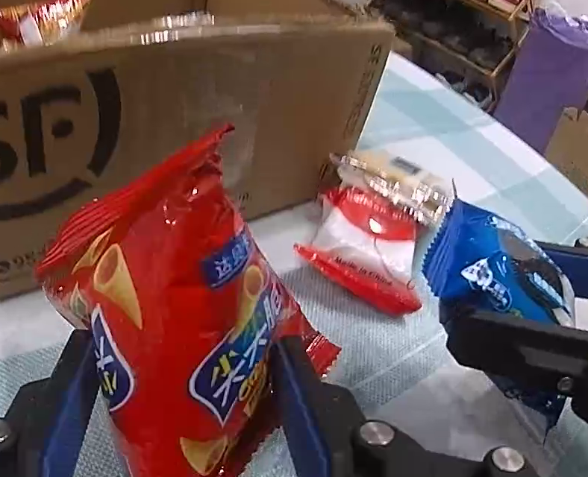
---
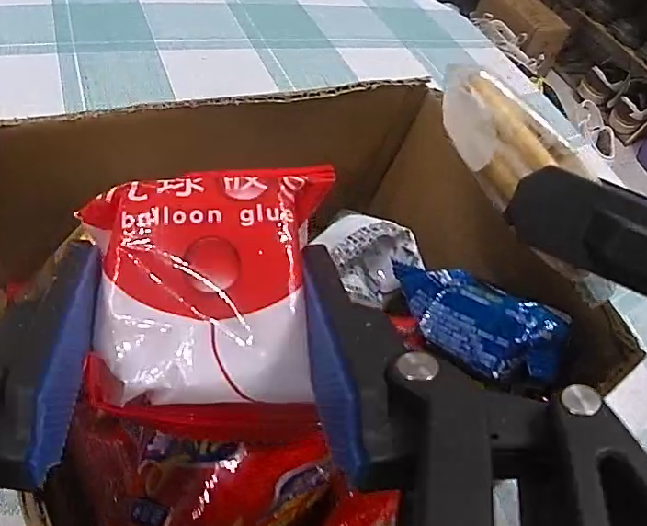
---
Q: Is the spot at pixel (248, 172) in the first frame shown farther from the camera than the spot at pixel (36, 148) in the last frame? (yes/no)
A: yes
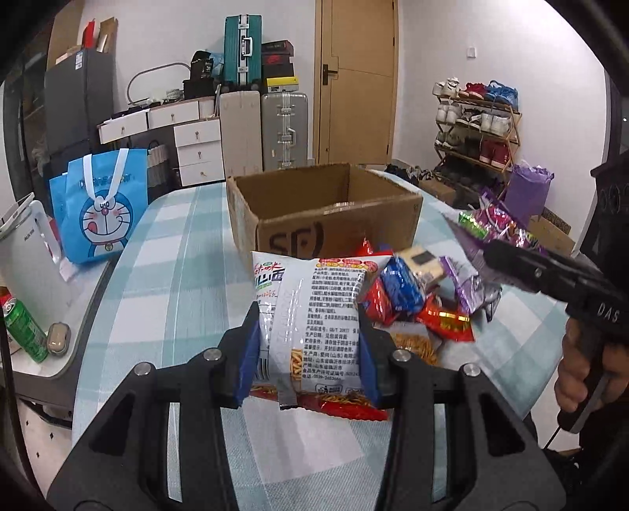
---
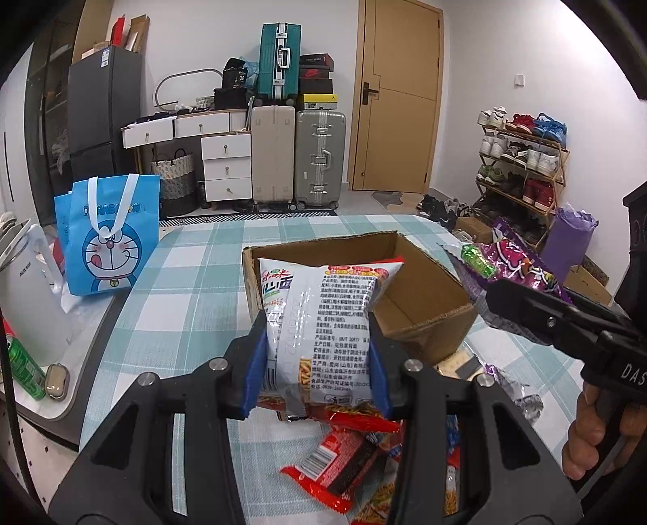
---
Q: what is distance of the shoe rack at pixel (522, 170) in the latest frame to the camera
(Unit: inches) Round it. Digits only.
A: 52
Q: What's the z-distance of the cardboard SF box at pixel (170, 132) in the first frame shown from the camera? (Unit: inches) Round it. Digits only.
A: 7
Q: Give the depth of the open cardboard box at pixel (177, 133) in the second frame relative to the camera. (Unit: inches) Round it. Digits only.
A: 9
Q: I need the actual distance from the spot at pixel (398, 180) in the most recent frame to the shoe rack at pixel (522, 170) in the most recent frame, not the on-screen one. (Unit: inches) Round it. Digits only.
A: 59
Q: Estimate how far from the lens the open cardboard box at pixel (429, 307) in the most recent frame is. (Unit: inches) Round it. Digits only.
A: 12
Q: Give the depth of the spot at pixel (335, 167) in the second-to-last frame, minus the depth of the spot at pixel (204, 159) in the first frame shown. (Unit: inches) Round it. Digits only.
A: 13
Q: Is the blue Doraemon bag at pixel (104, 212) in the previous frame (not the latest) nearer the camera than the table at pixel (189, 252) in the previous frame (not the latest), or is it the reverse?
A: table
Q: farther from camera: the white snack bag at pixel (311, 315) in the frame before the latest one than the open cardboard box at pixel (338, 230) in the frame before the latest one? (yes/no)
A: no
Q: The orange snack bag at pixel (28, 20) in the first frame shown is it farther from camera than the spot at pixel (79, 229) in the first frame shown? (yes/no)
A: yes
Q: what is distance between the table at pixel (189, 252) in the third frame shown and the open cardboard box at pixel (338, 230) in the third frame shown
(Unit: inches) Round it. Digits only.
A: 11
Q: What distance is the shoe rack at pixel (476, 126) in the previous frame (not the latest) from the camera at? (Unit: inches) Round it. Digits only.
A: 52
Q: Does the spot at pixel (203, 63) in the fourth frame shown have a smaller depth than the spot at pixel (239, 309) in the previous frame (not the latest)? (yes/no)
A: no
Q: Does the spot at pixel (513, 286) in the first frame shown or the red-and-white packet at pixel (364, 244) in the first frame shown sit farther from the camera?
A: red-and-white packet at pixel (364, 244) in the first frame shown
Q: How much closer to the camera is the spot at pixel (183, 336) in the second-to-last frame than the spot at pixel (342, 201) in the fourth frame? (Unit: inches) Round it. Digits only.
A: 79
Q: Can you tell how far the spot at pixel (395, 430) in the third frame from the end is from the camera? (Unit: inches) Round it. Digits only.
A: 3
